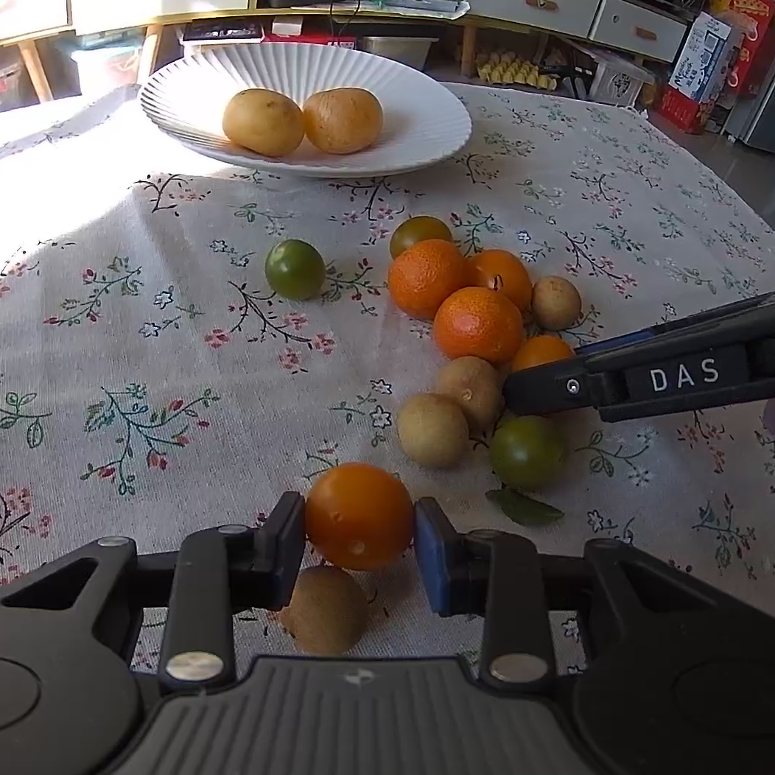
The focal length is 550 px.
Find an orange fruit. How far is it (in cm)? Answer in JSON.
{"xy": [359, 514], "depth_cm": 14.0}
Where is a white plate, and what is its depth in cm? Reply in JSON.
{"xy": [412, 121], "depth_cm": 33.4}
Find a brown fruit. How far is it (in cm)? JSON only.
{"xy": [325, 608], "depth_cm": 14.1}
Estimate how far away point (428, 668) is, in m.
0.06
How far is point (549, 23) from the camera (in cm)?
121.7
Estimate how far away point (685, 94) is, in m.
1.47
